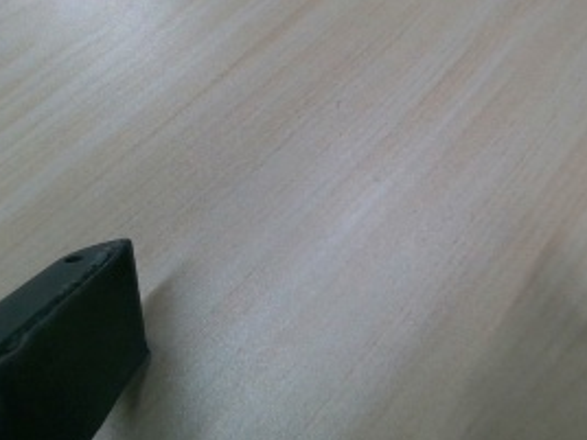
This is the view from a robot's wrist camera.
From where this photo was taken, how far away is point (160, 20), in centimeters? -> 14.4 cm
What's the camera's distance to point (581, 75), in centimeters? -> 12.7 cm
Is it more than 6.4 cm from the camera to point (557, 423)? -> yes
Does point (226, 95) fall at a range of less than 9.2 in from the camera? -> yes
